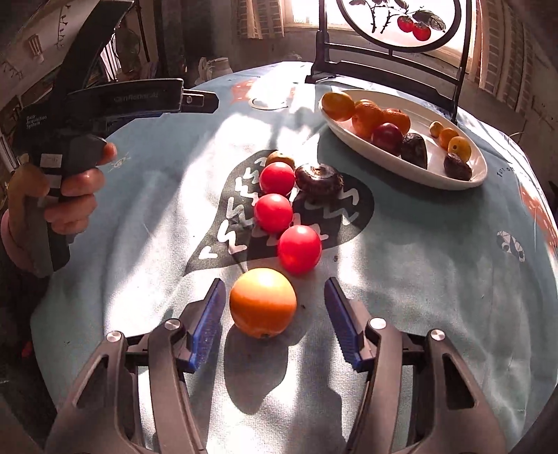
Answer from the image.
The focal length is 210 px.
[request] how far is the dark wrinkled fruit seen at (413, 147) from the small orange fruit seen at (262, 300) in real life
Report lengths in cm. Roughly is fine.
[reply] 20 cm
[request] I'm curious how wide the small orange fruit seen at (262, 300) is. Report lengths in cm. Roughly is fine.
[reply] 4 cm
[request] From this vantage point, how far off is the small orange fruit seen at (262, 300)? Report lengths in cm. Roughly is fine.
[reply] 10 cm
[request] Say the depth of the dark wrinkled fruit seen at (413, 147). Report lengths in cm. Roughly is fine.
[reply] 17 cm
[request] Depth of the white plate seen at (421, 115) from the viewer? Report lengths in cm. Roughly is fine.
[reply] 28 cm
